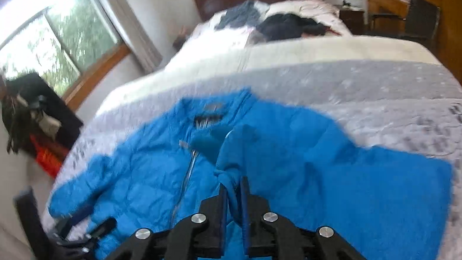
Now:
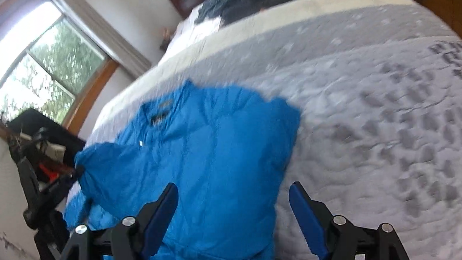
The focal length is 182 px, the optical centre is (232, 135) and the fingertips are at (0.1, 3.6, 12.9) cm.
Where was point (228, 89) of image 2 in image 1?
[302, 110]
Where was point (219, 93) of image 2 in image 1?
[293, 112]
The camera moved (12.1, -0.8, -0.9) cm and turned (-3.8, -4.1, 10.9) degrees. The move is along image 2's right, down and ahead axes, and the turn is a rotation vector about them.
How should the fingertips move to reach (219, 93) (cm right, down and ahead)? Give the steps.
Same point in image 1: (293, 112)
Lens distortion: small
With the camera's turn undone = (293, 112) rotated by (3.8, 4.1, -10.9) degrees = (302, 86)
Disparity in x = 302 - 219 = 83 px
Pixels from centre = 302 - 232 = 70 px
Depth = (focal length * move right - pixels from centre * move ahead) / disparity = (182 * 12.1 - 70 * (-0.9)) / 83 = (2202.2 - (-63)) / 83 = 2265.2 / 83 = 27.3 cm
Right of the camera ~ -2.0 cm
Down from the camera ~ -6.5 cm
Offset = (right, down, depth) - fingertips = (-2.0, -6.5, 27.3) - (0.1, 3.6, 12.9) = (-2.1, -10.1, 14.4) cm
Would closing now pinch that exact spot? no
